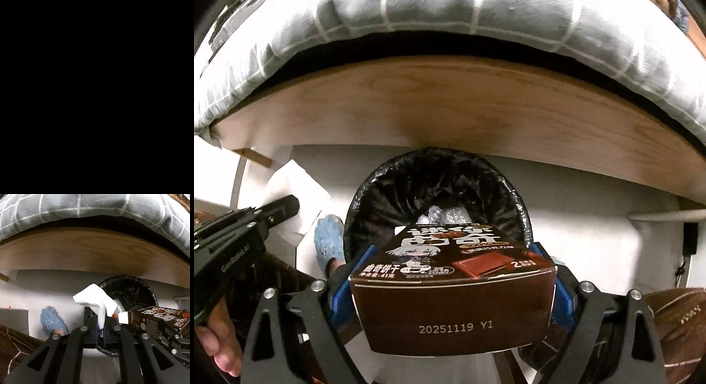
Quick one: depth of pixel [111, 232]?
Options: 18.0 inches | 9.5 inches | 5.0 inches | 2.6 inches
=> 5.0 inches
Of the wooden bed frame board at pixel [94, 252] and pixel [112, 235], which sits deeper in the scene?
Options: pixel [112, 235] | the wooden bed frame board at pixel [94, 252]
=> the wooden bed frame board at pixel [94, 252]
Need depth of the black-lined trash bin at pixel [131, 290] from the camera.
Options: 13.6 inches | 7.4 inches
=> 13.6 inches
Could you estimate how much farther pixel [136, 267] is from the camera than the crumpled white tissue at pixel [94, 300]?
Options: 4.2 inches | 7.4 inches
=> 4.2 inches
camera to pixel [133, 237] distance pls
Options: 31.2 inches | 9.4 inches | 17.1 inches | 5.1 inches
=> 5.1 inches
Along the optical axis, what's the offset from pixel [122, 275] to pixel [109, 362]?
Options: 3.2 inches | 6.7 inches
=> 6.7 inches
